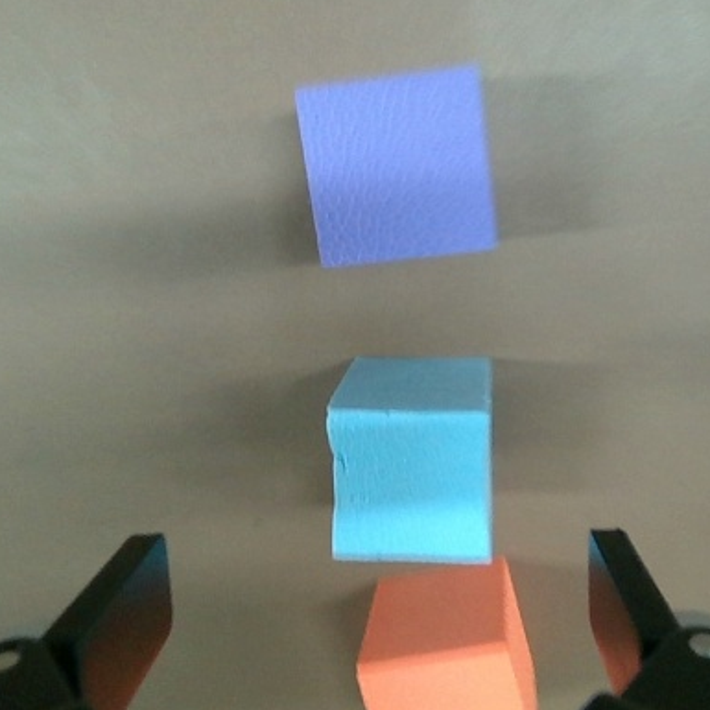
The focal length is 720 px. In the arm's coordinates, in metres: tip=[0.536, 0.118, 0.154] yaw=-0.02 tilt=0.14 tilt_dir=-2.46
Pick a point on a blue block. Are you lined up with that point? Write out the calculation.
Blue block: at (408, 419)
Where the gripper would land: (424, 393)
Gap right in the image ~ -0.004 m
Gap up in the image ~ -0.006 m
Image right, in the arm's axes = (cos(yaw), sin(yaw)) = (cos(-0.02), sin(-0.02)) = (1.000, -0.020)
Image up, in the arm's axes = (-sin(yaw), cos(yaw)) = (0.020, 1.000)
Move = gap right * image right + gap up * image up = -0.004 * (1.000, -0.020) + (-0.006) * (0.020, 1.000) = (-0.004, -0.006) m
Goal = tip + move = (0.536, 0.118) + (-0.004, -0.006) = (0.532, 0.112) m
Length of the move = sqrt((-0.004)**2 + (-0.006)**2) = 0.007 m
Lined up (within 0.02 m)? 0.007 < 0.02, so yes
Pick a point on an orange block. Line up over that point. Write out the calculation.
Orange block: at (445, 659)
Where the gripper would land: (424, 393)
Gap right in the image ~ 0.008 m
Gap up in the image ~ -0.112 m
Image right, in the arm's axes = (cos(yaw), sin(yaw)) = (cos(-0.02), sin(-0.02)) = (1.000, -0.020)
Image up, in the arm's axes = (-sin(yaw), cos(yaw)) = (0.020, 1.000)
Move = gap right * image right + gap up * image up = 0.008 * (1.000, -0.020) + (-0.112) * (0.020, 1.000) = (0.006, -0.112) m
Goal = tip + move = (0.536, 0.118) + (0.006, -0.112) = (0.542, 0.006) m
Length of the move = sqrt(0.006**2 + (-0.112)**2) = 0.112 m
Lined up before moving (within 0.02 m)? 0.112 >= 0.02, so no
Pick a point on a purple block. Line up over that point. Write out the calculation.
Purple block: at (395, 144)
Where the gripper would land: (424, 393)
Gap right in the image ~ -0.008 m
Gap up in the image ~ 0.089 m
Image right, in the arm's axes = (cos(yaw), sin(yaw)) = (cos(-0.02), sin(-0.02)) = (1.000, -0.020)
Image up, in the arm's axes = (-sin(yaw), cos(yaw)) = (0.020, 1.000)
Move = gap right * image right + gap up * image up = -0.008 * (1.000, -0.020) + 0.089 * (0.020, 1.000) = (-0.006, 0.089) m
Goal = tip + move = (0.536, 0.118) + (-0.006, 0.089) = (0.530, 0.207) m
Length of the move = sqrt((-0.006)**2 + 0.089**2) = 0.089 m
Lined up before moving (within 0.02 m)? 0.089 >= 0.02, so no
